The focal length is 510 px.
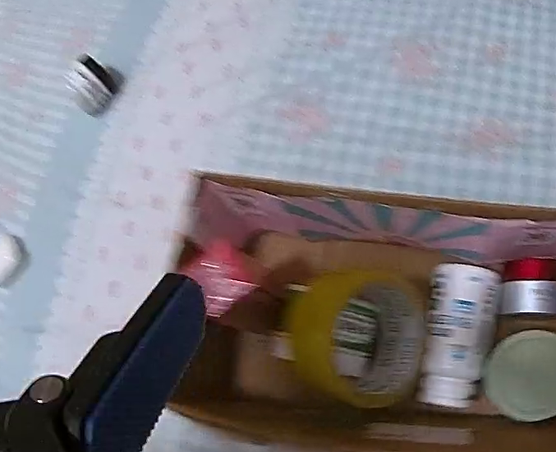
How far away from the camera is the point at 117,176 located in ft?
1.659

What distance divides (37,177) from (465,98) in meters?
0.469

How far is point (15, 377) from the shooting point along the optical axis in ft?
1.546

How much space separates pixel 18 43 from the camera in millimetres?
617

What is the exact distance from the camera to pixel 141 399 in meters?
0.092

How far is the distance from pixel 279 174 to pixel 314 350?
19.4 cm

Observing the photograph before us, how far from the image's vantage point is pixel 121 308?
46.2 cm

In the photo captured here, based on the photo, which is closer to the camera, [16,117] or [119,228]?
[119,228]

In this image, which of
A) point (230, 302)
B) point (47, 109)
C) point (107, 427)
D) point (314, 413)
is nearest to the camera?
point (107, 427)

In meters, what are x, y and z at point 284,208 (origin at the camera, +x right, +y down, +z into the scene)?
(0.005, -0.013, 0.365)

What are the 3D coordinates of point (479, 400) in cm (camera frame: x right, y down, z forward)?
(13.8, 13.4, 33.6)

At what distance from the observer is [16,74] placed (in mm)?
598

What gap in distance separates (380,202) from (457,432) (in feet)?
0.545

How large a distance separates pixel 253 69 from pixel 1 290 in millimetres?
374

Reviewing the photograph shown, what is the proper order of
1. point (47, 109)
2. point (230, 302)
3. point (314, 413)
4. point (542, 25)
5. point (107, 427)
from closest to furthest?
point (107, 427) → point (230, 302) → point (314, 413) → point (542, 25) → point (47, 109)

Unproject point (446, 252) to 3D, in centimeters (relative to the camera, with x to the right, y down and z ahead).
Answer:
(12.9, 2.3, 37.9)

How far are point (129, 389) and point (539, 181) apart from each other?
38.5 cm

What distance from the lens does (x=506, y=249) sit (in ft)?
1.131

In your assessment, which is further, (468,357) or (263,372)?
(263,372)

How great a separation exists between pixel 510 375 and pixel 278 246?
21.1cm

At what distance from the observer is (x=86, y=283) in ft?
1.573

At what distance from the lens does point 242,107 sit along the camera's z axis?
0.486 metres

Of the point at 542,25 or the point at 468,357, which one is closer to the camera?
the point at 468,357
